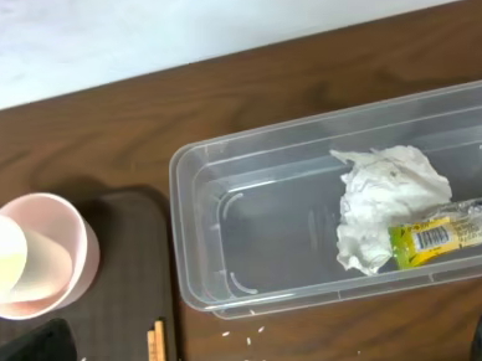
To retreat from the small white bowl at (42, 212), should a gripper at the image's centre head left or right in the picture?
right
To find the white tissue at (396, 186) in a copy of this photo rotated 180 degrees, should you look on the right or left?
left
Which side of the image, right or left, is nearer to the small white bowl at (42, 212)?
left
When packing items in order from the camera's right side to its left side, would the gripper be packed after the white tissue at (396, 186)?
yes
